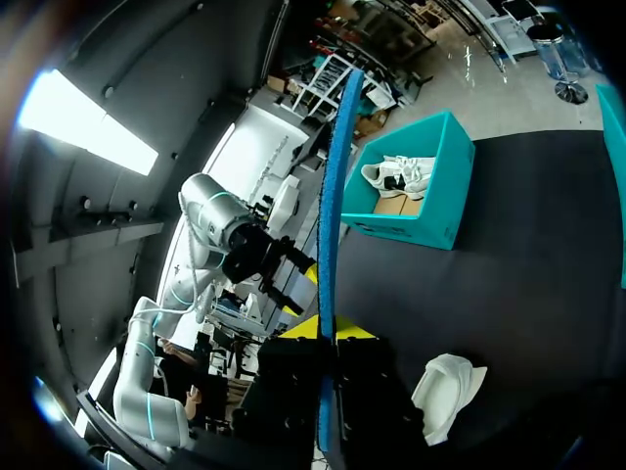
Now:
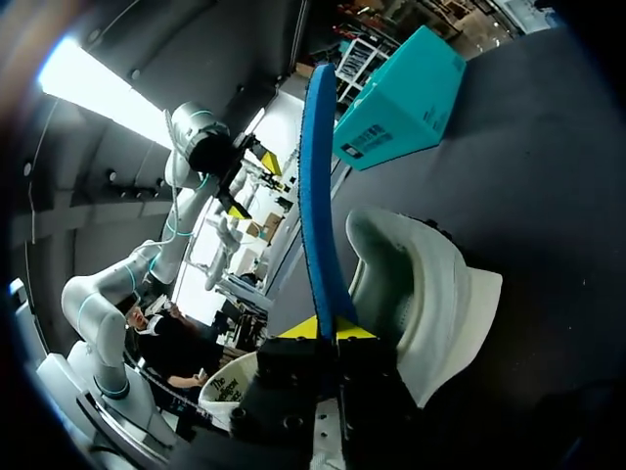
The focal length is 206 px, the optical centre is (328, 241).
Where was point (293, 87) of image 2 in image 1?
[263, 100]
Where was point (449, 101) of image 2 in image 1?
[461, 205]
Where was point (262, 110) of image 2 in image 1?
[232, 124]
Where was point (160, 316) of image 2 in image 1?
[161, 358]
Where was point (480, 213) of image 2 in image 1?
[475, 326]
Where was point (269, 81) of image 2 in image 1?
[239, 94]
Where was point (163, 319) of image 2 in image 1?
[164, 360]
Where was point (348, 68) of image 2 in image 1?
[321, 82]
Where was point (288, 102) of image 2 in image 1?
[257, 115]
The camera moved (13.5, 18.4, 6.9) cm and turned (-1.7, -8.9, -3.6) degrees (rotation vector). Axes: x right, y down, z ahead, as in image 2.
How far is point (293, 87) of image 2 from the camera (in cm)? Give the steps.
Match in image 1: (263, 100)
Lens distortion: too large to triangulate
Estimated depth ≈ 399.8 cm
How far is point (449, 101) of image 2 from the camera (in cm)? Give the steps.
Match in image 1: (461, 205)
Lens distortion: too large to triangulate
Estimated depth ≈ 26.1 cm
